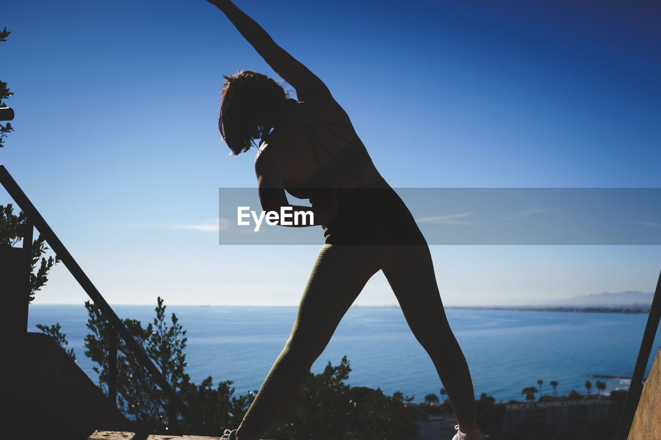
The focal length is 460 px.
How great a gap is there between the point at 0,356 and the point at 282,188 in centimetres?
182

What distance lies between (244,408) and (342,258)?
22.7 ft

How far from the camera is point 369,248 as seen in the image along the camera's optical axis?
1984mm

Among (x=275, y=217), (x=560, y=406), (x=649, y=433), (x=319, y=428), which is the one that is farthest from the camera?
(x=560, y=406)

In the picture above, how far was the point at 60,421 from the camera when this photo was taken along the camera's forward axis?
276cm

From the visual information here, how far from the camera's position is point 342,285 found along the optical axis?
1969 millimetres

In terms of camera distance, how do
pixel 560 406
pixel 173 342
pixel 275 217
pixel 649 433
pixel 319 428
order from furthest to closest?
pixel 560 406 → pixel 173 342 → pixel 319 428 → pixel 649 433 → pixel 275 217

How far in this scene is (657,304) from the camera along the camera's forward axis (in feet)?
8.99

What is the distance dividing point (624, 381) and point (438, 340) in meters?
81.2

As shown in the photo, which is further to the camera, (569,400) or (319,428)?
(569,400)

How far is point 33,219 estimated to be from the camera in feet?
9.20

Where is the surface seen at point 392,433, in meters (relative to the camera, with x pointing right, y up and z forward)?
(0.98, -3.40, 7.31)

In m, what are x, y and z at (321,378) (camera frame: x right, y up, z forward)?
(-0.15, -2.53, 7.35)

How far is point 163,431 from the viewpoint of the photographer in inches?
307

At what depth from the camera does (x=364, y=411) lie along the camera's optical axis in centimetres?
721

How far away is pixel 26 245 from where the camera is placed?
2742 mm

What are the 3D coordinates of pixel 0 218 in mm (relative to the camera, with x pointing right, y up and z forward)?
(-3369, 19, 4716)

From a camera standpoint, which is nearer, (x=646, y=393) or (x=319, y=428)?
(x=646, y=393)

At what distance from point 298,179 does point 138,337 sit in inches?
306

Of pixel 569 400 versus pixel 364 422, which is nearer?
pixel 364 422

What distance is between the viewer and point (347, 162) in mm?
2034

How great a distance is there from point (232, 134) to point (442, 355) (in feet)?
4.57

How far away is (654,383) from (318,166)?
214cm
